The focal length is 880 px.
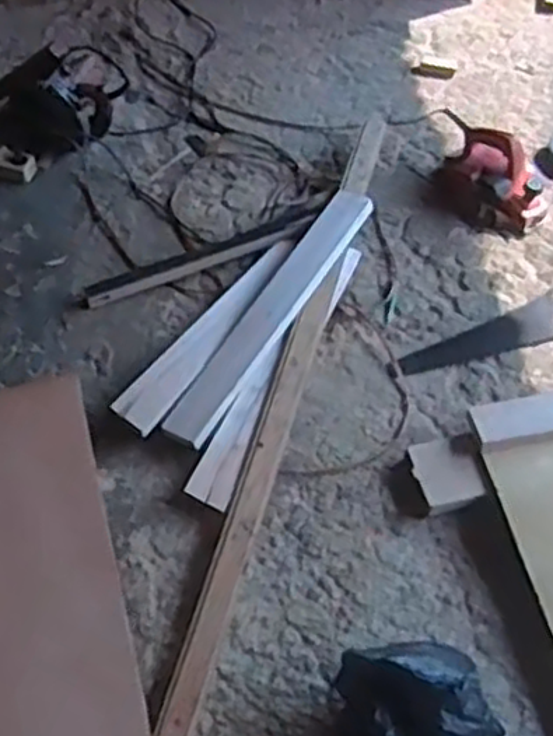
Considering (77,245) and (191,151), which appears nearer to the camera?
(77,245)

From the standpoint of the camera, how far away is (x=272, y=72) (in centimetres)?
221.0

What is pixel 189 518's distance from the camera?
1.496m

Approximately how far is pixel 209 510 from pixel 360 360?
1.460ft

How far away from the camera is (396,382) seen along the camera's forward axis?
1707mm

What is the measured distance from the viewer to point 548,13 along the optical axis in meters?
2.370

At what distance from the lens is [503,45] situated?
2.289 metres

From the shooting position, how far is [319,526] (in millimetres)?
1529

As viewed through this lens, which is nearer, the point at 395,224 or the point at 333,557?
the point at 333,557

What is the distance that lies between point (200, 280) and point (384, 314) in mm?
379

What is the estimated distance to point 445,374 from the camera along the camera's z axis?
1712 mm

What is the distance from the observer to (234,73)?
220.9 cm

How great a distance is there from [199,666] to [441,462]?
535mm

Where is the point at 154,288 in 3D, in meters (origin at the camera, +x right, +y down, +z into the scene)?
(-0.247, -0.161, 1.782)

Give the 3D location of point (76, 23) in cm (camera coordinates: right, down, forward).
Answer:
(-53.4, -92.0, 230.2)

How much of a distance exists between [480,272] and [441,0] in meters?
0.978

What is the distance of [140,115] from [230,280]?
572 millimetres

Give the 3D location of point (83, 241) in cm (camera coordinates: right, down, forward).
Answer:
(-40.7, -26.8, 184.3)

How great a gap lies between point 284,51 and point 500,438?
123.9 cm

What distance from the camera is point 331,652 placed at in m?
1.411

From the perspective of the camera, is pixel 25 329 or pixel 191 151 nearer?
pixel 25 329

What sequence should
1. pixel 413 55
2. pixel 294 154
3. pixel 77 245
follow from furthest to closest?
pixel 413 55 → pixel 294 154 → pixel 77 245

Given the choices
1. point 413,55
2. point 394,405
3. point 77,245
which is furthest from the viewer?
point 413,55
